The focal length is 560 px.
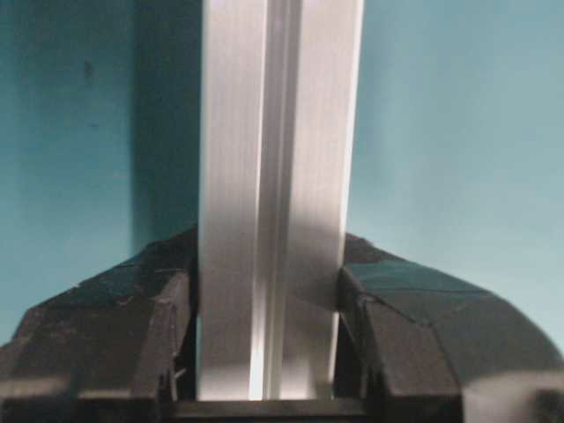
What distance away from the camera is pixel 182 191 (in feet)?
0.66

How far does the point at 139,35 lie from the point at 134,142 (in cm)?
3.6

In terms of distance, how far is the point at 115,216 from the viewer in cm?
20.4

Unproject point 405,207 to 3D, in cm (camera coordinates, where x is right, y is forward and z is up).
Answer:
(5.0, 20.9, 0.0)

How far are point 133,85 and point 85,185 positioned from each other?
0.132ft

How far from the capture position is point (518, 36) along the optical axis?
7.73 inches

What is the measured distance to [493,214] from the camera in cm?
21.1

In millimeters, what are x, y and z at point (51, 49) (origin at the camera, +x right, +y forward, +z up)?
(-75, 190, 54)

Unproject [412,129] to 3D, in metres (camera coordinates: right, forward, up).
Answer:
(0.051, 0.202, 0.028)

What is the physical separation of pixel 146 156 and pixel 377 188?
3.32 inches

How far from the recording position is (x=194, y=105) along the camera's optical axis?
19.6cm

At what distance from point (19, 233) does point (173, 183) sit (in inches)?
2.34

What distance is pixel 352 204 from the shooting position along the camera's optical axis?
206mm

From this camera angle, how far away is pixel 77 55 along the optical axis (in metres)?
0.19

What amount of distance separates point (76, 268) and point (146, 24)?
0.302 ft

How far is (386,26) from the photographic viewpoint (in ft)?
0.63

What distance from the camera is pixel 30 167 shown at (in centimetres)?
19.9
